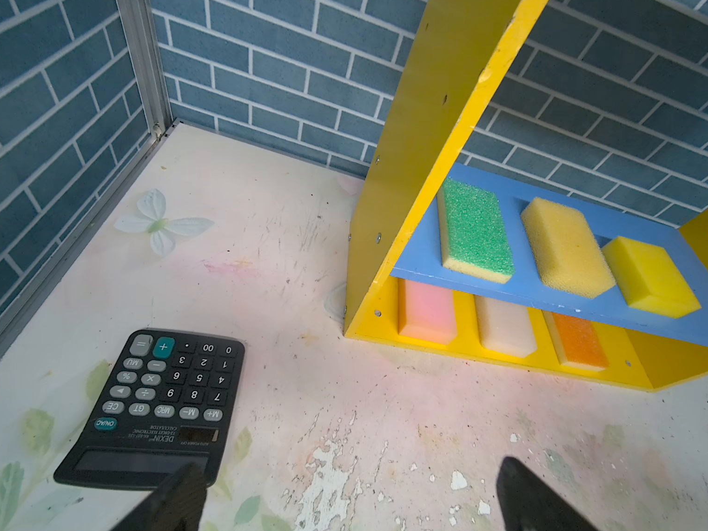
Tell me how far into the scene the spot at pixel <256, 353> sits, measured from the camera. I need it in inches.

14.3 inches

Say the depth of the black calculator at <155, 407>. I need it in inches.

11.2 inches

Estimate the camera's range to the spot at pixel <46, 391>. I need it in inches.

11.3 inches

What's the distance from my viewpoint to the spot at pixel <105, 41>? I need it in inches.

17.6 inches

